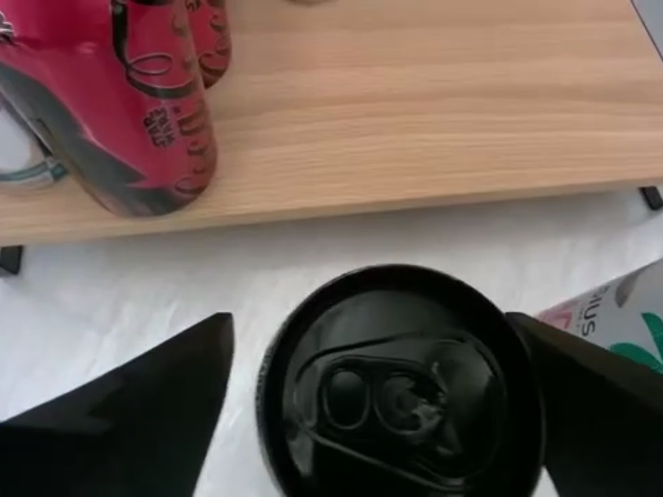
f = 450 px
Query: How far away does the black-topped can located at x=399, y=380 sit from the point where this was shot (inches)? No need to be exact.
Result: 3 inches
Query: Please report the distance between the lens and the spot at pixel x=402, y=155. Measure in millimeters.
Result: 237 millimeters
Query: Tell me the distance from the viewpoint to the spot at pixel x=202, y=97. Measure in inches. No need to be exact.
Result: 7 inches
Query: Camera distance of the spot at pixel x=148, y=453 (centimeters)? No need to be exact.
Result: 7 centimeters
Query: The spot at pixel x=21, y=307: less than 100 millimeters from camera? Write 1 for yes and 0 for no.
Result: 0
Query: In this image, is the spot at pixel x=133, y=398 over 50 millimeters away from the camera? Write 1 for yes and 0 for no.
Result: 1
